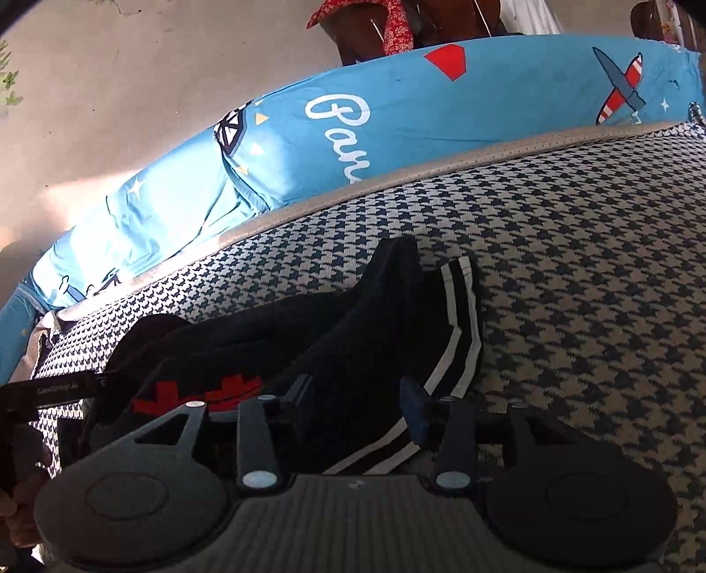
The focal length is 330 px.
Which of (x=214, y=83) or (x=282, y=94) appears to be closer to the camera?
(x=282, y=94)

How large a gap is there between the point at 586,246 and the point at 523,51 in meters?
0.33

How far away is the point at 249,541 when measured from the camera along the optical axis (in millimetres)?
41

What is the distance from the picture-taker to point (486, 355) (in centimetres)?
21.0

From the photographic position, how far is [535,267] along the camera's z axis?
0.793 feet

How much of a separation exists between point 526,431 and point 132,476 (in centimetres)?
9.2

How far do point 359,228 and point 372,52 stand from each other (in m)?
1.23

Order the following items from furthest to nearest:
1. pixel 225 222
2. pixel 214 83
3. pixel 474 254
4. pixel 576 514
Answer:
pixel 214 83
pixel 225 222
pixel 474 254
pixel 576 514

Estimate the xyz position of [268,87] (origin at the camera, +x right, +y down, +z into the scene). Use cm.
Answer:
(-36.1, -90.0, 110.4)

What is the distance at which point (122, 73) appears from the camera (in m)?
0.67

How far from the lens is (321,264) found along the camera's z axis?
0.34 metres

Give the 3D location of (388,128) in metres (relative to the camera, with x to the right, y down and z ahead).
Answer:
(0.044, -0.240, 0.396)

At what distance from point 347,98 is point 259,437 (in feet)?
1.44

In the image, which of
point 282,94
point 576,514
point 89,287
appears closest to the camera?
point 576,514

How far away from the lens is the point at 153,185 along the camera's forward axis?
0.45m

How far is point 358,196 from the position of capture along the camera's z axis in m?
0.41

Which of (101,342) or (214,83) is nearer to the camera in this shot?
(101,342)

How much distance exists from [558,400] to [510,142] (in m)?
0.37

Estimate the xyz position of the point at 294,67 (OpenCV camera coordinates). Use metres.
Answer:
(-0.268, -1.046, 1.143)

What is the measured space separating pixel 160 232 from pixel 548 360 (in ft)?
1.86

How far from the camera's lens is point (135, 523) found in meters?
0.04

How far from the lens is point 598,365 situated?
0.547ft

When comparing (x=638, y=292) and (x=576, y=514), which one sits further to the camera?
(x=638, y=292)
